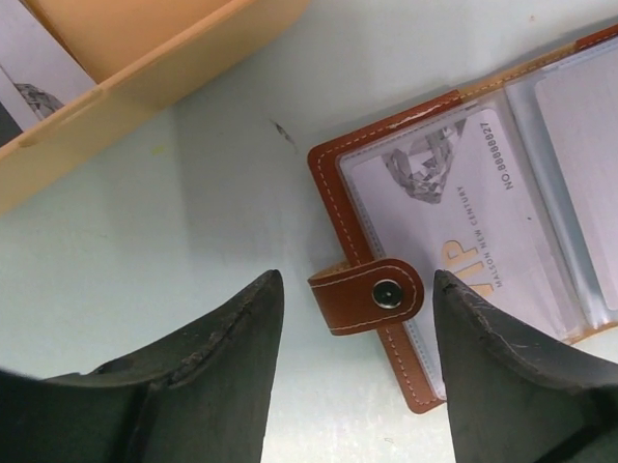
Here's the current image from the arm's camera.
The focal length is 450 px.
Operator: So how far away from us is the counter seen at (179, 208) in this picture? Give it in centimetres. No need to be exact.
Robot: ~16 centimeters
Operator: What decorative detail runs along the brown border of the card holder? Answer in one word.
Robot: Stitching
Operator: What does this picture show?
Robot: Two dark gripper fingers are positioned around the snap strap of an open brown card holder with clear sleeves, with part of an orange-tan tray at the upper left.
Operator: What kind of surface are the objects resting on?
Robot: They are on a plain, pale, smooth surface.
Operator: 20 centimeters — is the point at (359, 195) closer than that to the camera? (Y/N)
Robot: Y
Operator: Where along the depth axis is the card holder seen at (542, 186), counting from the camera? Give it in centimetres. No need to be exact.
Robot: ~15 centimeters
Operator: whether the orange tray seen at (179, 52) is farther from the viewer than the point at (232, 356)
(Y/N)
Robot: Y
